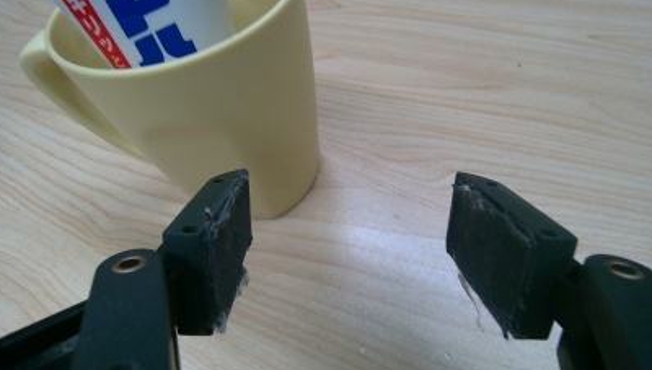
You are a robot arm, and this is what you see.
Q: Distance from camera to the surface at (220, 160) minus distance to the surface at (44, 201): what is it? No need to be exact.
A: -3 in
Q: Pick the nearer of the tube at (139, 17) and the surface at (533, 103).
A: the tube at (139, 17)
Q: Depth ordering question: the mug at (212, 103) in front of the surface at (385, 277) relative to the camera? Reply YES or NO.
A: YES
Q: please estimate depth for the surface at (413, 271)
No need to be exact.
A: 6 in
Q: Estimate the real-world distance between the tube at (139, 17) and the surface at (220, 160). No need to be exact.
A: 2 in
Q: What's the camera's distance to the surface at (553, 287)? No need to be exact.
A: 3 in
